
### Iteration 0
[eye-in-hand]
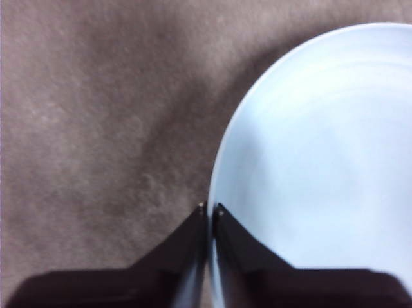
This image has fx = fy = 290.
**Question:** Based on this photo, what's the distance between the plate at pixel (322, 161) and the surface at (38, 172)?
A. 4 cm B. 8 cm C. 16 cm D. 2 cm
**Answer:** C

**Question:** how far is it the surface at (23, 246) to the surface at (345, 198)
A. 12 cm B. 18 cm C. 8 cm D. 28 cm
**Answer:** B

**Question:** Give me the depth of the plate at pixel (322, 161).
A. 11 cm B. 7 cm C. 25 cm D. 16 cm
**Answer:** D

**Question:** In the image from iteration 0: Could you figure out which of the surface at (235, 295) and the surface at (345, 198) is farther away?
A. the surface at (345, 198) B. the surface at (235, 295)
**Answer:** A


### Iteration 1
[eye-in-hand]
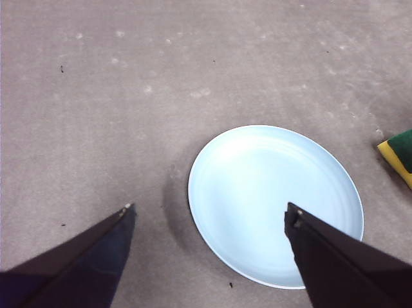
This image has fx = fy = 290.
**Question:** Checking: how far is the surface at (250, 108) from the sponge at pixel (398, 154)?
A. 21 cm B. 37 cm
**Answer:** A

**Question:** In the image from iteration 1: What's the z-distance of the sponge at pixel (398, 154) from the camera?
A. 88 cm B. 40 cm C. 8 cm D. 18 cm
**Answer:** B

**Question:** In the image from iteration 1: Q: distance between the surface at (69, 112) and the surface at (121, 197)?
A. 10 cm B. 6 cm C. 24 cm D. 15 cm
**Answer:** D

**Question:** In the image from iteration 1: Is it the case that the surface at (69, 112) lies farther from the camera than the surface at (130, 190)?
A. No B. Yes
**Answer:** B

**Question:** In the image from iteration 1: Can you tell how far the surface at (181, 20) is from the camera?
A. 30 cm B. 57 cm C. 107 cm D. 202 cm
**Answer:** B

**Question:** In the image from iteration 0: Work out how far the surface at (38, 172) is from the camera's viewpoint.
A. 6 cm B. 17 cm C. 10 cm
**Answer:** B

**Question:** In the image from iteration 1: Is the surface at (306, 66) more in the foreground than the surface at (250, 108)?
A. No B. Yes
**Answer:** A

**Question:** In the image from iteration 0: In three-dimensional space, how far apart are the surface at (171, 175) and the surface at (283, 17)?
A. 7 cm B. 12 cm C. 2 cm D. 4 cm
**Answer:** B

